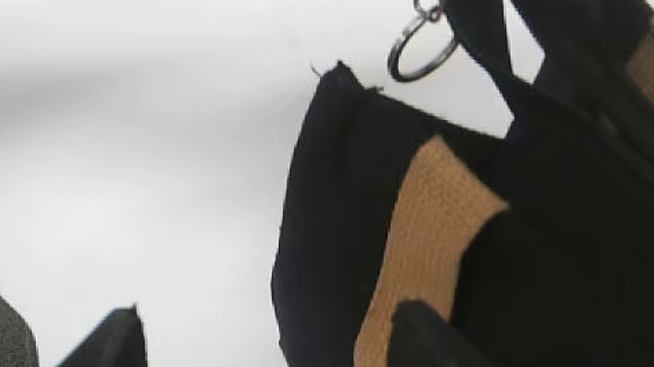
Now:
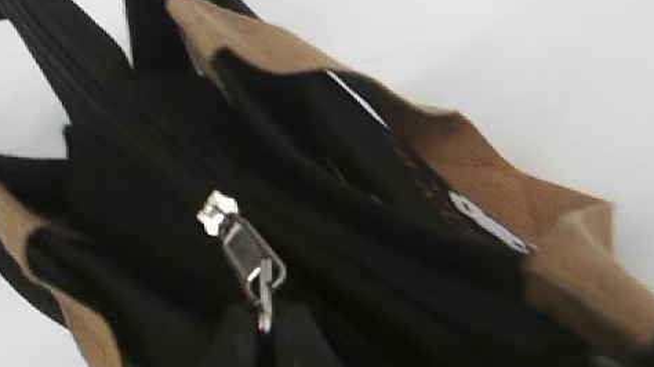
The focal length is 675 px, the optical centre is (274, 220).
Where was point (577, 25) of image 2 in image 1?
out of view
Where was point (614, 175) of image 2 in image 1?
out of view
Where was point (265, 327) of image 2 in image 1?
on the gripper
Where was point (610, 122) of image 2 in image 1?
out of view
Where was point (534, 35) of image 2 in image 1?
out of view
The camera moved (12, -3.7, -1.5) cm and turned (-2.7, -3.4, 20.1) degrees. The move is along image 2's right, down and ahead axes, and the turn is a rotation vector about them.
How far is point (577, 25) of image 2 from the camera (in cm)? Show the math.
In image 1: out of view, so can't triangulate
Depth: about 33.0 cm
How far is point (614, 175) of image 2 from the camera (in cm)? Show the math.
In image 1: out of view, so can't triangulate
Depth: about 30.0 cm
